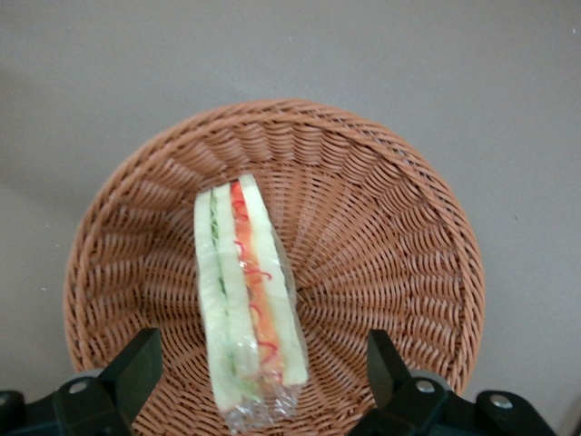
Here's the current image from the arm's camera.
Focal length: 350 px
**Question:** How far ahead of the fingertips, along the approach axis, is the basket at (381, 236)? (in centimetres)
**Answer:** 12.5 centimetres

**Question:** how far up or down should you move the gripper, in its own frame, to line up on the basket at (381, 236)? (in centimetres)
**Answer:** 2.1 centimetres up

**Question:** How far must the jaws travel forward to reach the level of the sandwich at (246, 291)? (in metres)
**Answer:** 0.036 metres

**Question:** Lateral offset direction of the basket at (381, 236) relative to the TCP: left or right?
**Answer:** right

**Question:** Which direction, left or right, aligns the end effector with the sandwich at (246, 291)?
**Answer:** left

